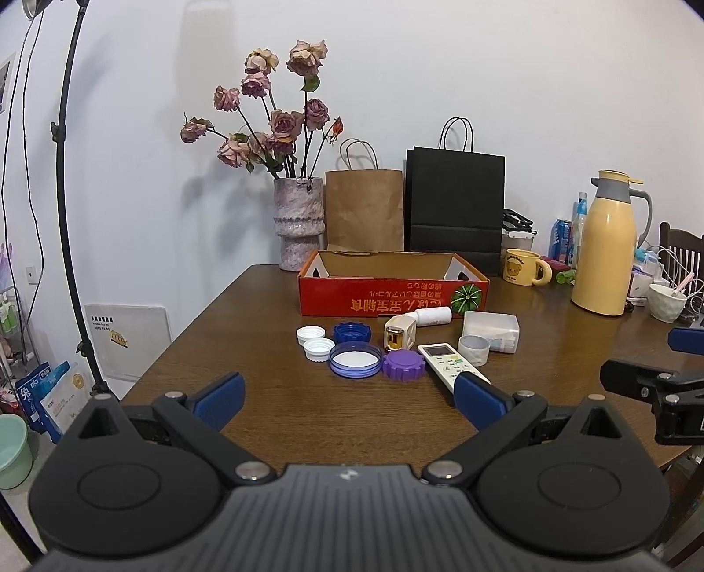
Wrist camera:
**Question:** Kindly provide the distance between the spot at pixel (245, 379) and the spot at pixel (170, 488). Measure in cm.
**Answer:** 35.5 cm

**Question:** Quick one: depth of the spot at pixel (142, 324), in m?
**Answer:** 1.014 m

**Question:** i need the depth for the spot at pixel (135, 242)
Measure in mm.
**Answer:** 931 mm

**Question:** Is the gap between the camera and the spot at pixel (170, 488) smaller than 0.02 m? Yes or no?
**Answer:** No

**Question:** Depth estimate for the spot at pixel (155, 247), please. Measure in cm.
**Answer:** 93.9 cm

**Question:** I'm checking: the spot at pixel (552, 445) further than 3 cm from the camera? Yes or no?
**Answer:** Yes

